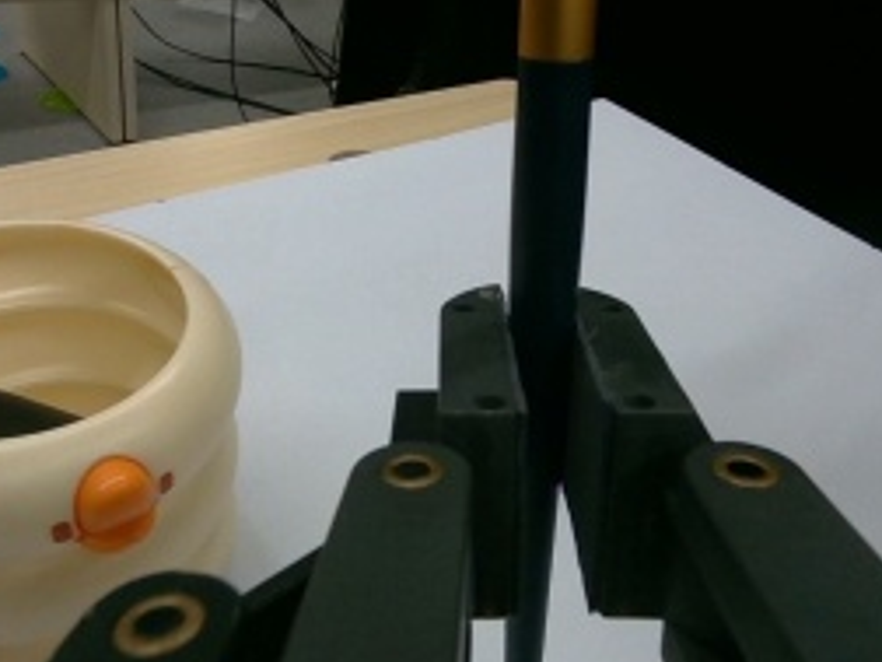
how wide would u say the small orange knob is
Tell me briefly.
Best guess: 1.6 cm.
